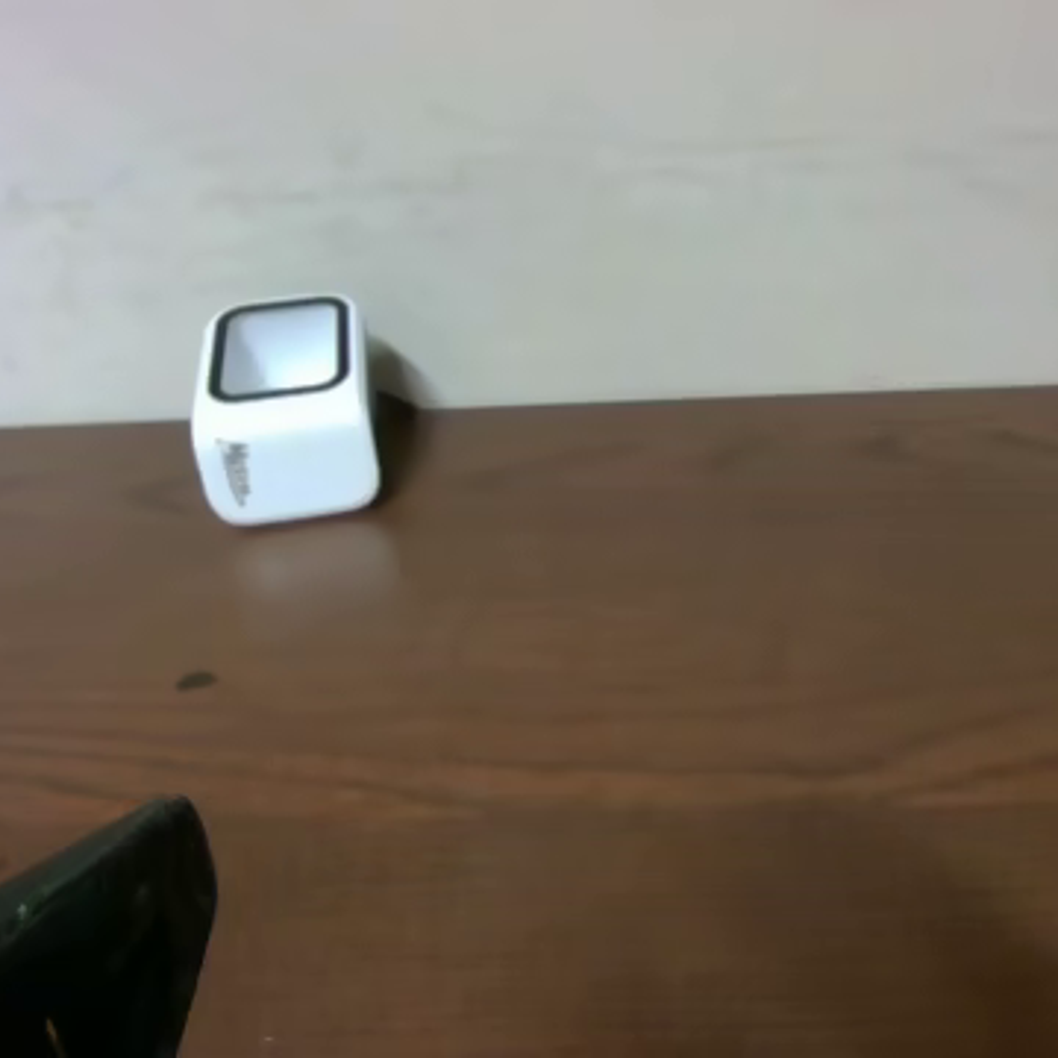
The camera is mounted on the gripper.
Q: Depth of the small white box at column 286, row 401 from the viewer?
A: About 0.473 metres.
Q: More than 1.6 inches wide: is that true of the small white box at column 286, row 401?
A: Yes.
